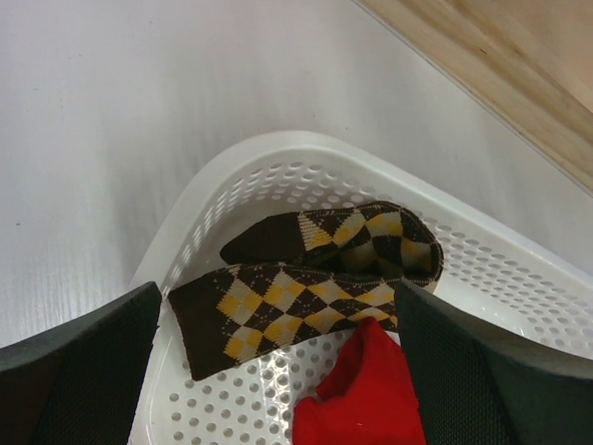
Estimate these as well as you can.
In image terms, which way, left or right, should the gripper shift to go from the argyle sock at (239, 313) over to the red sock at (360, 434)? right
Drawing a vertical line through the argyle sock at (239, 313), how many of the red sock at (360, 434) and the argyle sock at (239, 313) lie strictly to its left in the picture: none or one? none
